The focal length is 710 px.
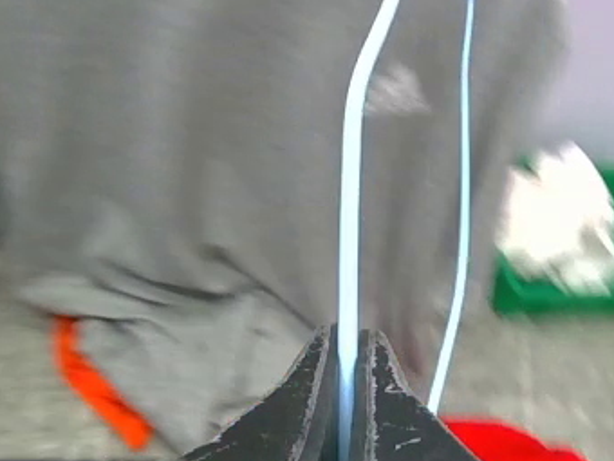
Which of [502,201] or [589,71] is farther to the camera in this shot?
[589,71]

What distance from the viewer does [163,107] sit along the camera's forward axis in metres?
0.504

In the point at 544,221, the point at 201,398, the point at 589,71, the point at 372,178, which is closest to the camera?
the point at 372,178

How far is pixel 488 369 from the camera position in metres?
0.779

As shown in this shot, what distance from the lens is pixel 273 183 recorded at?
1.799ft

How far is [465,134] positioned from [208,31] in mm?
188

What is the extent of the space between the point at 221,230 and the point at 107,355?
147 mm

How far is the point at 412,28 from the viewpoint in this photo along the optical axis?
1.517 ft

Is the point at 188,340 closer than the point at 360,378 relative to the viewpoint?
No

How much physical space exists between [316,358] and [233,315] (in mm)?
520

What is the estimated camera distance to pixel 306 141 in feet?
1.686

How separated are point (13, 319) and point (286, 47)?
0.369m

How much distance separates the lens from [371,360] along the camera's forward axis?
119 millimetres

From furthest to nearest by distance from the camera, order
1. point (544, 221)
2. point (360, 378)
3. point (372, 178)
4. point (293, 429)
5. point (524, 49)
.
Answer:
1. point (544, 221)
2. point (372, 178)
3. point (524, 49)
4. point (360, 378)
5. point (293, 429)

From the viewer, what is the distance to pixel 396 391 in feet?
0.339

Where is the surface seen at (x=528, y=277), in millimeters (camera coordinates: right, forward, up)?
(271, 843, -57)

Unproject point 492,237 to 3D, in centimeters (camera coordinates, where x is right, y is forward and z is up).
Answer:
(14.4, 53.9, -0.6)

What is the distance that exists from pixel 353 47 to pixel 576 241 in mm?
505

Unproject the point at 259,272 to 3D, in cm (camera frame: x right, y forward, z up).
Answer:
(-4.0, 61.6, -3.6)

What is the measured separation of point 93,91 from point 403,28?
220mm

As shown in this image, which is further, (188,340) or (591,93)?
(591,93)

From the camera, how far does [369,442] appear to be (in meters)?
0.085

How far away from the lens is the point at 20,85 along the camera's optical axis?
50.7 cm
